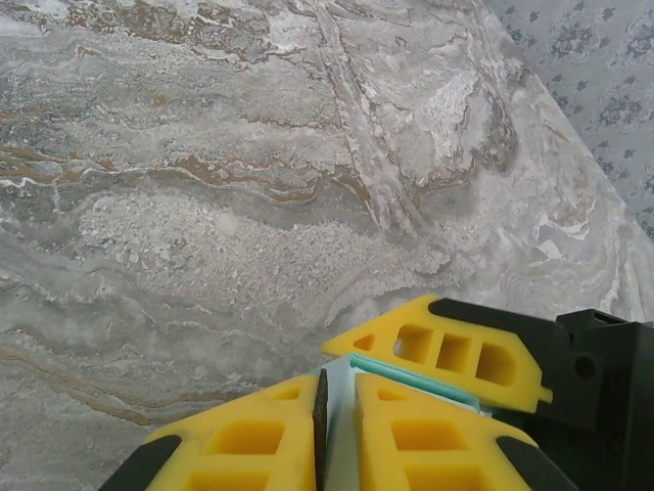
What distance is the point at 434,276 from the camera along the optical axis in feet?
0.903

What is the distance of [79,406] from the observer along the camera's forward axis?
0.148 metres

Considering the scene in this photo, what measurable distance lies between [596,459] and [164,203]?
19.1 centimetres

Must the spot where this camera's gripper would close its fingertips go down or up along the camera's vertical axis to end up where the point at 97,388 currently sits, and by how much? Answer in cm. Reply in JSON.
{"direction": "down", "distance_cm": 2.0}

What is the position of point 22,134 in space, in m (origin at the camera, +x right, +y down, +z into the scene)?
(-0.132, -0.048, 0.169)

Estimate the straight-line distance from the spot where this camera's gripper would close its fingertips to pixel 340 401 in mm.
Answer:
2

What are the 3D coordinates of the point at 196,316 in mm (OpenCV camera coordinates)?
(-61, 32, 182)

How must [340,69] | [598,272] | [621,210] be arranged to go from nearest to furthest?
[340,69] < [598,272] < [621,210]

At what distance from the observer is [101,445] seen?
147 millimetres

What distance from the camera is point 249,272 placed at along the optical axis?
0.203m

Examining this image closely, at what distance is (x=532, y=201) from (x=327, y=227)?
0.248m

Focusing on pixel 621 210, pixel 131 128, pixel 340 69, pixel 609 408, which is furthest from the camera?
pixel 621 210

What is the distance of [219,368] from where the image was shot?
0.179 meters

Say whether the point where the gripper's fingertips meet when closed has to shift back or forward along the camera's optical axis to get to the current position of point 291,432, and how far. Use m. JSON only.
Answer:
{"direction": "back", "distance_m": 0.028}

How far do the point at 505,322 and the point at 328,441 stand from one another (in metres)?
0.062

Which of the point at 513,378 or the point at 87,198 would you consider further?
the point at 87,198

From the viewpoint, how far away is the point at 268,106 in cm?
24.8

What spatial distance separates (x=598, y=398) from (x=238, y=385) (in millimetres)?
138

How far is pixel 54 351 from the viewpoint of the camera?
0.490 feet

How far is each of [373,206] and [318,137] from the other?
0.189 feet

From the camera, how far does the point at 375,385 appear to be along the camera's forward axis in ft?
0.268

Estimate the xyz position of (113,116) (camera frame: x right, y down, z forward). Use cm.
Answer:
(-10.6, -6.3, 19.3)

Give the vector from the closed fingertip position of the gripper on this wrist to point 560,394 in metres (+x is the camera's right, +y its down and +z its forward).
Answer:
(0.062, 0.006, 0.017)

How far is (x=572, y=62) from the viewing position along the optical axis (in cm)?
53.9

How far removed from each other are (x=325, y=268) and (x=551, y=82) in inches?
20.78

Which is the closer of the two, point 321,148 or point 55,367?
point 55,367

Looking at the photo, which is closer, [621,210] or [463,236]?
[463,236]
